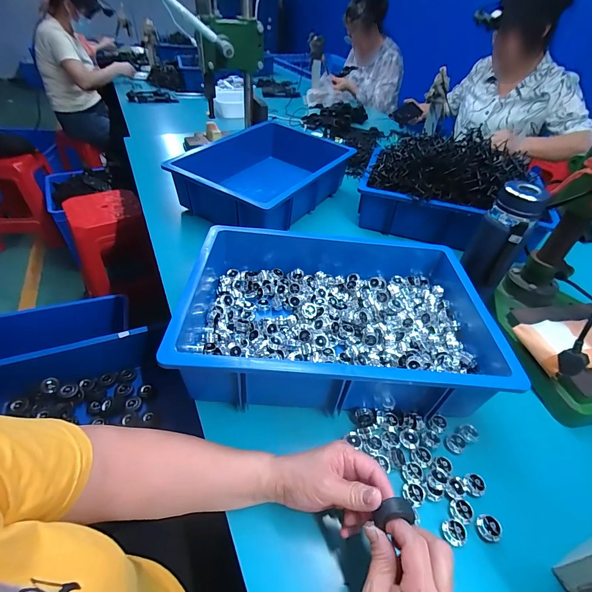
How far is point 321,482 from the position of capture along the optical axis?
1.008 feet

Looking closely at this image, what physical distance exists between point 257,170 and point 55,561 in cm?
103.8

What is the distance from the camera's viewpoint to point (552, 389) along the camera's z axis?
0.496 m

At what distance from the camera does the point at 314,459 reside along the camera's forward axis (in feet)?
1.103

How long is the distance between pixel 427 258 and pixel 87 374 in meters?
0.789

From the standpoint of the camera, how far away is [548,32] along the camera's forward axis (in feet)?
4.486

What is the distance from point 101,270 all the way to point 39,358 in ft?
3.460

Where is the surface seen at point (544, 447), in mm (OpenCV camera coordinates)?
(364, 223, 463)

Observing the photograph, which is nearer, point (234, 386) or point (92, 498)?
point (92, 498)

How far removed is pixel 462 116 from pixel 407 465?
5.553 ft

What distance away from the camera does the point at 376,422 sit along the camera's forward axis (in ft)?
1.413

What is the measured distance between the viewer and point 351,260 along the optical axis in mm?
652

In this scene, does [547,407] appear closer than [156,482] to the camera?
No

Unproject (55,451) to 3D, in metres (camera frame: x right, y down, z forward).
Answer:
(-0.210, 0.136, 0.279)

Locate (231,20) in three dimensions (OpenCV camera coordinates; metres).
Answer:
(-0.236, -1.009, 1.215)

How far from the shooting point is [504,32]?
1.350 m

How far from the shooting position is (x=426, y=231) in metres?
0.816

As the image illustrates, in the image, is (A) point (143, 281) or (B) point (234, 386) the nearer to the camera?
(B) point (234, 386)

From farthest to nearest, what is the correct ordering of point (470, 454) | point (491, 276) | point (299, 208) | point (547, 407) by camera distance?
point (299, 208)
point (491, 276)
point (547, 407)
point (470, 454)

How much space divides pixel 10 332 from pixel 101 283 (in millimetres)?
443

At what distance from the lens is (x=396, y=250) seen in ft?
2.053

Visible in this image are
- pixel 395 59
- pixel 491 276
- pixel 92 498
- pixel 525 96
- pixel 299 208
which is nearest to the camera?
pixel 92 498

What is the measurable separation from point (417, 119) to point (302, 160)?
72.8 centimetres
